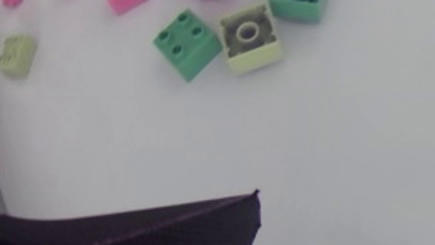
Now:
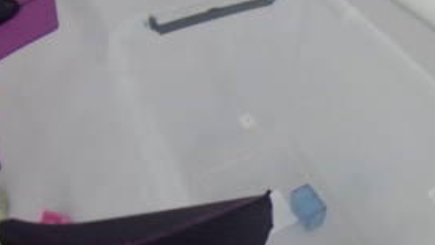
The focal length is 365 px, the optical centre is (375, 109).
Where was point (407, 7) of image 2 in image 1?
out of view
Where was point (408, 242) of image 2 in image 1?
out of view
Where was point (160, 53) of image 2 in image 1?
out of view
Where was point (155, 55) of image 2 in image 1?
out of view
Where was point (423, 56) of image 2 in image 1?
out of view
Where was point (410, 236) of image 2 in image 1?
out of view
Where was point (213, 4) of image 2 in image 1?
out of view
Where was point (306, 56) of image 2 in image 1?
out of view
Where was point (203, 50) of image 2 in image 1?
out of view
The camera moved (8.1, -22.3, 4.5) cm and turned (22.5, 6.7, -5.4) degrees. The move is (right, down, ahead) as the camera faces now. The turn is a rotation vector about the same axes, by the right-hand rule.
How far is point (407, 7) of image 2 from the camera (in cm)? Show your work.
In image 1: out of view, so can't triangulate
Estimated depth ≈ 67.0 cm
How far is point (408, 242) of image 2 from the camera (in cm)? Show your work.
In image 1: out of view, so can't triangulate
Estimated depth ≈ 34.8 cm
